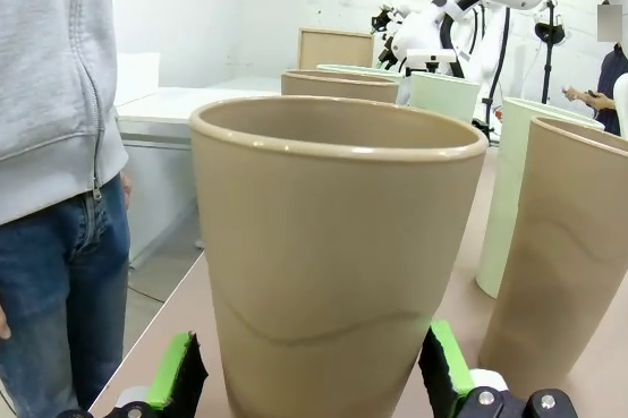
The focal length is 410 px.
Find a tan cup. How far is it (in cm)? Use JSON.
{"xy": [334, 202], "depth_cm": 7.1}
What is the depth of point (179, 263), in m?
2.12
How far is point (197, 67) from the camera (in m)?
2.62
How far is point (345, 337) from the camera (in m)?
0.09
